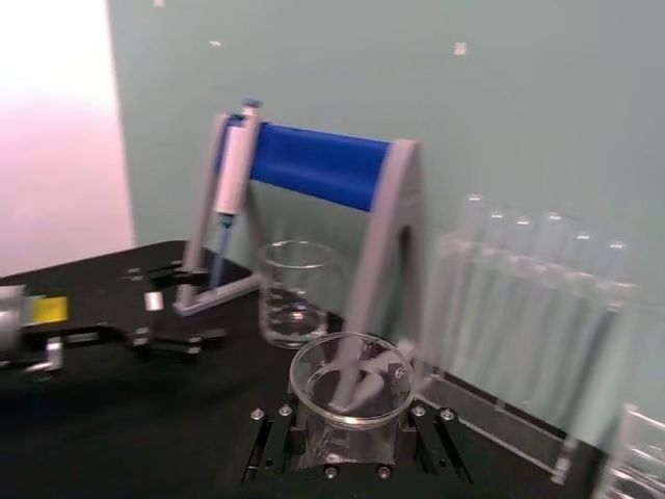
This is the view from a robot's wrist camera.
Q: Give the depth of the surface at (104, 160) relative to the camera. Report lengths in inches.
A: ~37 in
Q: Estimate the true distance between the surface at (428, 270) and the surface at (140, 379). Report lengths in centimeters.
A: ~35 cm
